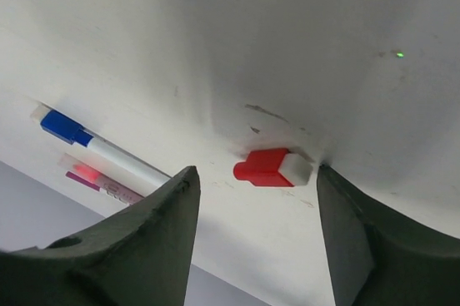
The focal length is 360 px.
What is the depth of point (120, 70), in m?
0.15
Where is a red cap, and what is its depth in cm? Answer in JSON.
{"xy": [257, 170], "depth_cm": 15.3}
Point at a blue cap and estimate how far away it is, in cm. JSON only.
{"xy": [58, 125], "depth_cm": 24.1}
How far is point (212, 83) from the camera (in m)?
0.13
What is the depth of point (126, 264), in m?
0.07
